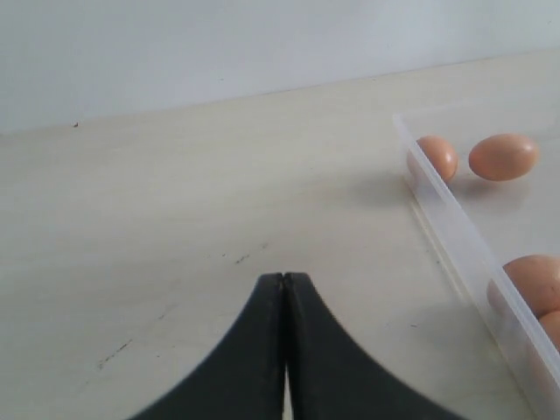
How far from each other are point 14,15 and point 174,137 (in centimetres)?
25.7

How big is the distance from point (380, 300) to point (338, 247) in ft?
0.209

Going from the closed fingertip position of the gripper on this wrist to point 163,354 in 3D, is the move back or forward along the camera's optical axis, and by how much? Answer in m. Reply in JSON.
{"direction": "forward", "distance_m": 0.183}

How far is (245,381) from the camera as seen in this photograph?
6.8 centimetres

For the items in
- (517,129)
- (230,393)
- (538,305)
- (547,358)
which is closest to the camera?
(230,393)

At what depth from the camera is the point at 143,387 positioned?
11.17 inches

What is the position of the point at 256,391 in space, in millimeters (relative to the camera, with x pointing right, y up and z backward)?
(-3, -30, -65)

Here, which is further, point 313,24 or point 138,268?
point 313,24

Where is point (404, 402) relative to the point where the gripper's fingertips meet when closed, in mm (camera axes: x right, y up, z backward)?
(16, 2, 58)

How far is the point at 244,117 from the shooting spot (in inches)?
23.98

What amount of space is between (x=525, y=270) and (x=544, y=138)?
25.2 cm

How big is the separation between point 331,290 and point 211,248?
0.117 metres

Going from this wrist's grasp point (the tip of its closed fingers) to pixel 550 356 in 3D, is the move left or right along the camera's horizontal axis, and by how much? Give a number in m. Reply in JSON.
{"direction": "right", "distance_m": 0.133}

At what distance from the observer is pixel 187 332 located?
1.037ft

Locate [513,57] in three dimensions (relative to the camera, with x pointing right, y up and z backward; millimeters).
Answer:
(364, 207, -675)

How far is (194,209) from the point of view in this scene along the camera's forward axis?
0.437 metres

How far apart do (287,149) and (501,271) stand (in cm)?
30.5

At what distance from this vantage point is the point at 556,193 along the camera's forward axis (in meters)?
0.393

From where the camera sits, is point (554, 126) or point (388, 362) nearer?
point (388, 362)

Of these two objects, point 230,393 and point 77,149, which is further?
point 77,149

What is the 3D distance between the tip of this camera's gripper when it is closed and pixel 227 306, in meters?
0.222

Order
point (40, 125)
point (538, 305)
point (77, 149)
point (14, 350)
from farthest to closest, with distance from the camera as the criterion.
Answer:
point (40, 125)
point (77, 149)
point (14, 350)
point (538, 305)

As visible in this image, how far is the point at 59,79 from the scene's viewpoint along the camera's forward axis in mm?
623

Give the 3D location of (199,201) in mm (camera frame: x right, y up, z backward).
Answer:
(-81, -12, -447)

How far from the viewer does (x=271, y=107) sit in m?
0.628

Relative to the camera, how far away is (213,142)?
0.557 meters

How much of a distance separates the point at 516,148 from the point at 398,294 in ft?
0.566
